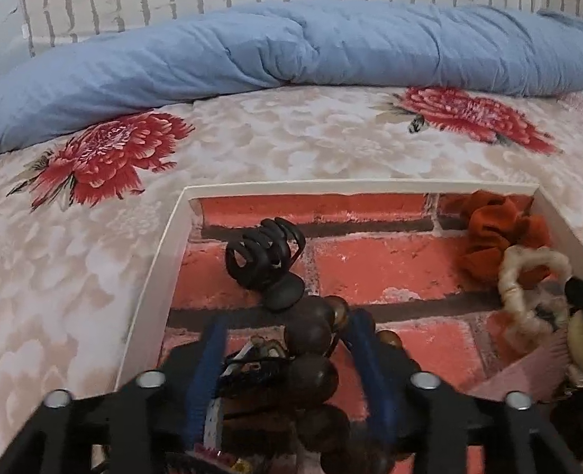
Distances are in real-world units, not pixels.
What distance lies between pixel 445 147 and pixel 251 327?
30.9 centimetres

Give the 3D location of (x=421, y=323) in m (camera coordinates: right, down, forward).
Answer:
(0.082, 0.055, 0.190)

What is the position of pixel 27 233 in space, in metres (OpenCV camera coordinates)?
(-0.290, -0.004, 0.274)

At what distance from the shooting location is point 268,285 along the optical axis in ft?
0.663

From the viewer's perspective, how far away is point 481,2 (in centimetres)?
77.3

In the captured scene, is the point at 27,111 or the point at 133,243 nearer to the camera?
the point at 133,243

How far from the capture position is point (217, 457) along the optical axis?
10.1 cm

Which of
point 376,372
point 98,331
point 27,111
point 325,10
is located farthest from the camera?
point 325,10

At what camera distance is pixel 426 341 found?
0.181 metres

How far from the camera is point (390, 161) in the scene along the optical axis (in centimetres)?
33.0

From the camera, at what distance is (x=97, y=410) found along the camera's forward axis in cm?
6.4

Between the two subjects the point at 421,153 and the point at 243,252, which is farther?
the point at 421,153

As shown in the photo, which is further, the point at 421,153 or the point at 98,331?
the point at 421,153

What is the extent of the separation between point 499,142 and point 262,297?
0.380m

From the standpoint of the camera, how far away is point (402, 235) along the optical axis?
0.820 ft

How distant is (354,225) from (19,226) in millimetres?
368

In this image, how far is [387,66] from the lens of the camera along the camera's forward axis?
508 mm

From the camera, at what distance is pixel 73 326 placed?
0.189 metres

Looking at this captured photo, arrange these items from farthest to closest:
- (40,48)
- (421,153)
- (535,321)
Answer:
1. (40,48)
2. (421,153)
3. (535,321)

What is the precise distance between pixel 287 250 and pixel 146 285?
0.086 m

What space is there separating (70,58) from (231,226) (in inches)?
22.39

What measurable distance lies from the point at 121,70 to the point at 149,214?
0.354 meters

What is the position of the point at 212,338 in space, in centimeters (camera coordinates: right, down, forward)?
(-2.5, 3.2, 9.8)
